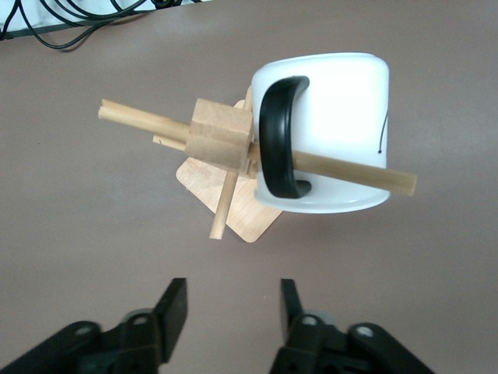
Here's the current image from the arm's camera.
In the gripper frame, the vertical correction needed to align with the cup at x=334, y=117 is 10.0 cm up.
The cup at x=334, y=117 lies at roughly 15.4 cm from the camera.
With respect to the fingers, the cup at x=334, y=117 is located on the right.
